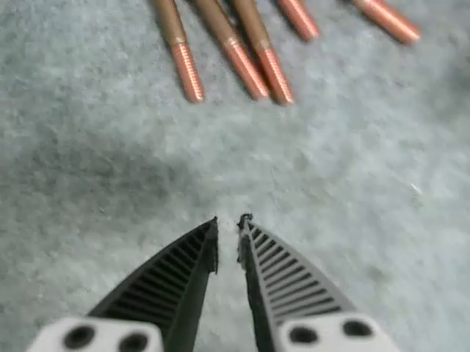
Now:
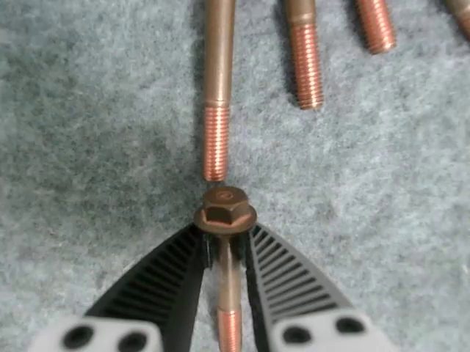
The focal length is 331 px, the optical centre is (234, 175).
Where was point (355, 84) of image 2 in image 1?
[304, 63]
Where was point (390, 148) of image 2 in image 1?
[339, 106]
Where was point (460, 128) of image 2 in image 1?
[389, 82]
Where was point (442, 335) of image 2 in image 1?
[413, 249]
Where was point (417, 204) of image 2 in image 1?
[369, 146]
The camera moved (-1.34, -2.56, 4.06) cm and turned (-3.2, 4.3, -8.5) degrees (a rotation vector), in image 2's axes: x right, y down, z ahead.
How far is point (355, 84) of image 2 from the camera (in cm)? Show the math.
Same point in image 1: (304, 63)
Lens distortion: small
Without the rotation = (304, 63) rotated by (3.2, -4.3, 8.5) degrees = (297, 54)
Parallax in x = 297 - 355 = -58 px
Pixels from centre = 297 - 234 = 63 px
Depth = (focal length × move right - pixels from centre × move ahead) / parallax = (331 × (-1.34) - 63 × 4.06) / (-58) = (-443.54 - 255.78) / (-58) = -699.32 / (-58) = 12.1 cm
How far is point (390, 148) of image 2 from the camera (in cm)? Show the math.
Same point in image 1: (339, 106)
Lens distortion: small
Without the rotation = (339, 106) rotated by (3.2, -4.3, 8.5) degrees = (324, 103)
Parallax in x = 324 - 390 = -66 px
Pixels from centre = 324 - 234 = 90 px
Depth = (focal length × move right - pixels from centre × move ahead) / parallax = (331 × (-1.34) - 90 × 4.06) / (-66) = (-443.54 - 365.4) / (-66) = -808.94 / (-66) = 12.3 cm
